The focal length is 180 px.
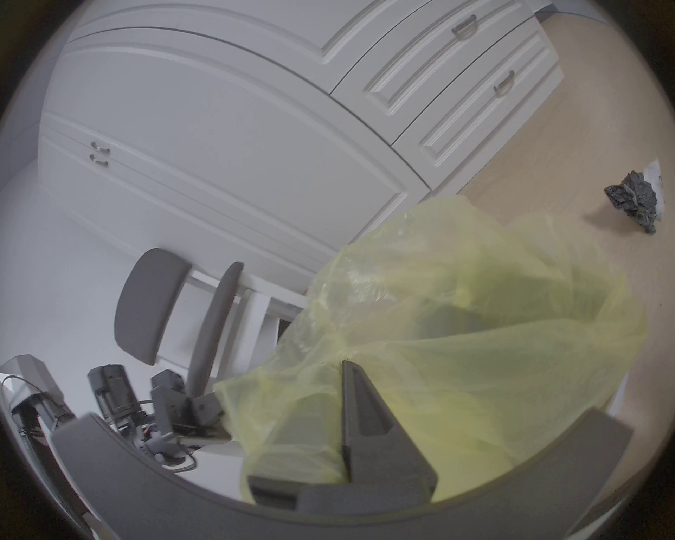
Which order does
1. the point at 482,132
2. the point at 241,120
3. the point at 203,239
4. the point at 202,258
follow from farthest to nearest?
the point at 202,258 > the point at 203,239 > the point at 482,132 > the point at 241,120

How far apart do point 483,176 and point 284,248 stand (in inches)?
25.58

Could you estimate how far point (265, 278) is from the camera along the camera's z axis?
640 millimetres

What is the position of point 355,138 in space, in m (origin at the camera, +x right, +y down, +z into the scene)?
(0.041, -0.305, 0.360)

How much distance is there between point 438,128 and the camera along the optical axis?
1.115 feet

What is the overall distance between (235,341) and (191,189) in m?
0.42

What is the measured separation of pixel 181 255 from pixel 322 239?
51.5 centimetres

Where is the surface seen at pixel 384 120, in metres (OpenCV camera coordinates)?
(0.106, -0.340, 0.331)

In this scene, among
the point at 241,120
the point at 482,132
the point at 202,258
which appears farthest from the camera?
the point at 202,258

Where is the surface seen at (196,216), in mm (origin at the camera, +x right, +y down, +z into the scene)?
(-419, -161, 441)

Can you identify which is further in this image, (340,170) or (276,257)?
(276,257)

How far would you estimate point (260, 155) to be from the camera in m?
0.36

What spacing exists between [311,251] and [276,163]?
0.930 ft

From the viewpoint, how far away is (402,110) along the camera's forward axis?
0.31 m

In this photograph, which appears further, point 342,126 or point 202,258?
point 202,258

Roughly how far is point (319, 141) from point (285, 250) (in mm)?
332

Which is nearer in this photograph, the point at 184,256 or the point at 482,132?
the point at 482,132

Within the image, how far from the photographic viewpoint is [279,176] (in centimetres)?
40.7

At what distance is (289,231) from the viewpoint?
1.704 ft

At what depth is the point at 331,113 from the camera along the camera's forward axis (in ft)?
1.04

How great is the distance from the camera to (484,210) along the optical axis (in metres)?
0.38

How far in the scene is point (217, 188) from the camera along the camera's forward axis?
1.308ft

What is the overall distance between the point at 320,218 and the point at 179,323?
80.5 cm
